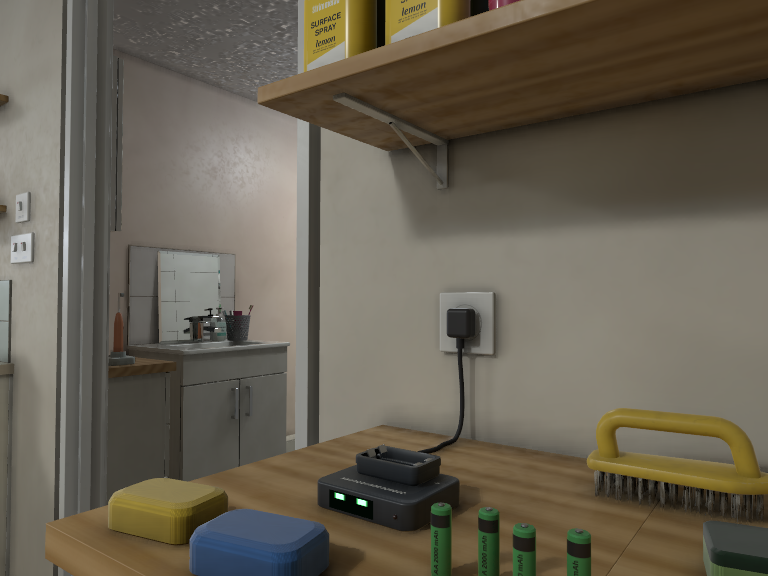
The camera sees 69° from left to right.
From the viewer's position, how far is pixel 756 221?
58.4 centimetres

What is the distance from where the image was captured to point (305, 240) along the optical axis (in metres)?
0.970

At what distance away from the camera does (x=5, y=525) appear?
1.658 m

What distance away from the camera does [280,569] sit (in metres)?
0.358

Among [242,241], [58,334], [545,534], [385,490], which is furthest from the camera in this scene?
[242,241]

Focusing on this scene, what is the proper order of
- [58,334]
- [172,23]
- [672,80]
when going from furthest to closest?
[172,23] > [58,334] > [672,80]

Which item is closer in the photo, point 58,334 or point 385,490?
point 385,490

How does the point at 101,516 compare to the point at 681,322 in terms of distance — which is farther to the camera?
the point at 681,322

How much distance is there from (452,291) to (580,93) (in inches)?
12.00

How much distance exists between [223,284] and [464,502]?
105.84 inches

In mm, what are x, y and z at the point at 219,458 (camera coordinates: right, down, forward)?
(-730, 757, 2499)

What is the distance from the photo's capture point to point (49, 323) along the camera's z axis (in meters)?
1.543

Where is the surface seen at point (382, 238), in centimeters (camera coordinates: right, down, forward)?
(-0.2, -7.7, 87.1)

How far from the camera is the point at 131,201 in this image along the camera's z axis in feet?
8.638

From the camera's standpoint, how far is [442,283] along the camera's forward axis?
2.644 ft

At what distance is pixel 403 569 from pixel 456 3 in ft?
1.697

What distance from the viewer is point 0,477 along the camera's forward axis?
1.649 m

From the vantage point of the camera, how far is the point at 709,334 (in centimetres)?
60.7

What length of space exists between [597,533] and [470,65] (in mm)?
437

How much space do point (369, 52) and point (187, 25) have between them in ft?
7.051

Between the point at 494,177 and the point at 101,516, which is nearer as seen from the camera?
the point at 101,516

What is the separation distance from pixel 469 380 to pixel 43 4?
5.448 feet

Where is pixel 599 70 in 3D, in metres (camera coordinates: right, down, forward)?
(0.215, -0.217, 0.561)
